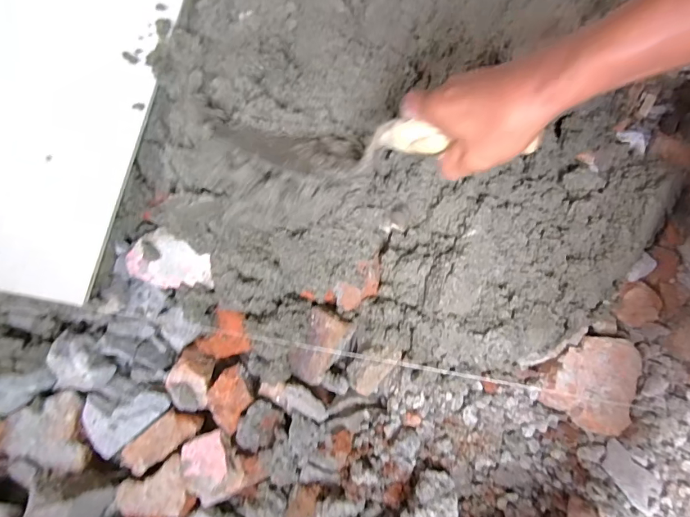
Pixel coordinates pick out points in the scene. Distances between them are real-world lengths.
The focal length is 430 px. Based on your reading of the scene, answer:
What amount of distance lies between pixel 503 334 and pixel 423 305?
0.079m

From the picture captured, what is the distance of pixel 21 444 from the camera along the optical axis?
0.409 m

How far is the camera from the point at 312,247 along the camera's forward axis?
1.349 ft

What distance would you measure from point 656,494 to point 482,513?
0.551ft

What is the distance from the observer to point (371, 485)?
40.1 cm

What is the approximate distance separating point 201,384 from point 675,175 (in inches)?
20.19

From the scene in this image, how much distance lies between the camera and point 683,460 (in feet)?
1.384

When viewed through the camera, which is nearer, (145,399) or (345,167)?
(345,167)

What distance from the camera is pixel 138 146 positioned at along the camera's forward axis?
1.492 feet

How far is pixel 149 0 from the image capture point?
1.585 ft

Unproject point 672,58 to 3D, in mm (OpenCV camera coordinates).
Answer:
(187, -114, 243)

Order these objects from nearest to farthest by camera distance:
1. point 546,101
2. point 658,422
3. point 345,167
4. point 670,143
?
point 546,101
point 345,167
point 658,422
point 670,143

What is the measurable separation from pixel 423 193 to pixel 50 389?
42.8cm

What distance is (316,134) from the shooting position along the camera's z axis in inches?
17.57

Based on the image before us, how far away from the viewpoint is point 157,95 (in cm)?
47.7

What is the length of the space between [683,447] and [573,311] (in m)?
0.177

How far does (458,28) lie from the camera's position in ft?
1.549

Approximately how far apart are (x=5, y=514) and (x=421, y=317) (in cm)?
41.1

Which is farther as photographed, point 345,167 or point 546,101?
point 345,167

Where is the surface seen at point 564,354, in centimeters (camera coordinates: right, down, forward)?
(21.6, 9.4, 42.0)

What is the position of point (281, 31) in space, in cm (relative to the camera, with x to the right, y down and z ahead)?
(-7.2, -25.9, 48.6)

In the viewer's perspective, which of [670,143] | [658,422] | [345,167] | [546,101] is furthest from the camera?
[670,143]

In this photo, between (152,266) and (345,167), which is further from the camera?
(152,266)
